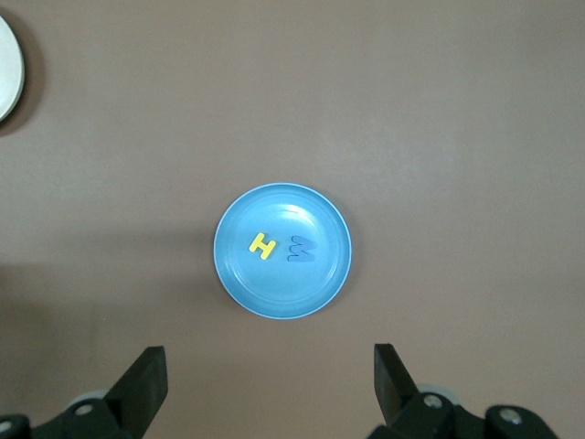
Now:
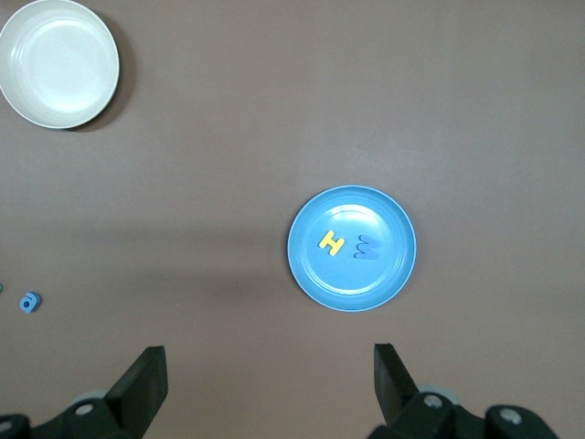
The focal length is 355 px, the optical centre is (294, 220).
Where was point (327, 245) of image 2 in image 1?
[258, 249]
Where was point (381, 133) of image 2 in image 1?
[310, 125]
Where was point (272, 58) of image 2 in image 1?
[190, 50]
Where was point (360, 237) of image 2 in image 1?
[293, 238]
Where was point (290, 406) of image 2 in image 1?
[230, 423]
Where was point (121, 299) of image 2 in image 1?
[44, 316]
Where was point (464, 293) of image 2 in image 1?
[409, 293]
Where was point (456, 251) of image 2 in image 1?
[398, 249]
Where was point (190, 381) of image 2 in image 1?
hidden
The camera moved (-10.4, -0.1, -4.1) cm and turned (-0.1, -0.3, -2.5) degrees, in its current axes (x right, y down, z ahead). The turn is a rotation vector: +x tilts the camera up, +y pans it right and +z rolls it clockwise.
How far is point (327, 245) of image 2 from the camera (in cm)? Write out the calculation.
Same point in image 1: (258, 249)
Lens distortion: small
Without the rotation = (258, 249) rotated by (0.1, 0.3, 2.5) degrees = (259, 247)
Parallax in x = 259 - 327 = -68 px
Pixels from centre = 259 - 294 = -35 px
Depth = (focal length · move right - pixels from centre · move ahead) / parallax = (355 · (-10.4) - (-35) · (-4.1)) / (-68) = (-3692 - 143.5) / (-68) = -3835.5 / (-68) = 56.4 cm
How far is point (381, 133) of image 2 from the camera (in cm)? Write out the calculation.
Same point in image 1: (310, 125)
Lens distortion: small
Without the rotation = (310, 125) rotated by (0.1, 0.3, 2.5) degrees = (316, 125)
Parallax in x = 316 - 381 = -65 px
Pixels from centre = 316 - 294 = 22 px
Depth = (focal length · move right - pixels from centre · move ahead) / parallax = (355 · (-10.4) - 22 · (-4.1)) / (-65) = (-3692 - (-90.2)) / (-65) = -3601.8 / (-65) = 55.4 cm
